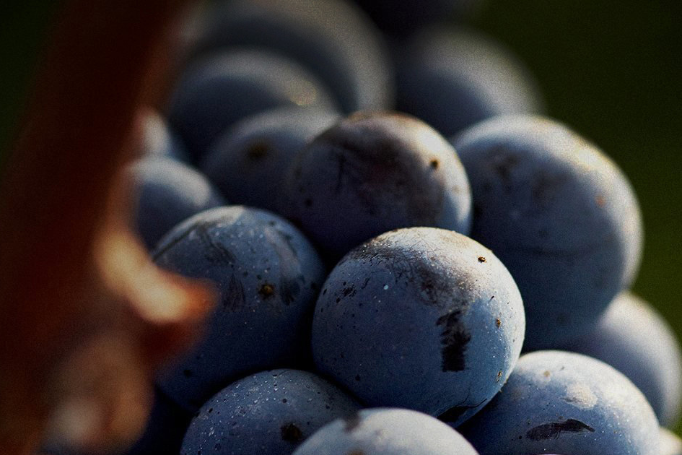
### Camera distance of the scar on grape skin located at (556, 430)? Answer in centimetres. Round it. Leave out the unit.
8

### Compute the depth of the grape located at (551, 219) in camera coordinates. Answer in centimetres. Round it. Leave out the unit.
9

